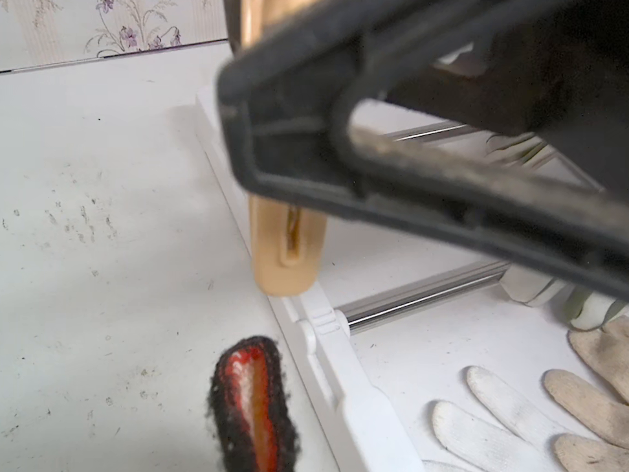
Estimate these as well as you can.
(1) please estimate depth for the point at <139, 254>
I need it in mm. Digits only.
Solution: 344
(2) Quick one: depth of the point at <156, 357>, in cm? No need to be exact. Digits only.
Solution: 29
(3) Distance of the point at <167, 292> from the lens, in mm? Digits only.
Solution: 326
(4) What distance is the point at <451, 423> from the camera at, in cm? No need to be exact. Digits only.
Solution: 29
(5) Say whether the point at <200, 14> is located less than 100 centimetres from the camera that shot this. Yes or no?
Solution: yes
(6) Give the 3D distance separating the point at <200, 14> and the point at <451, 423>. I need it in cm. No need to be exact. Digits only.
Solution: 56
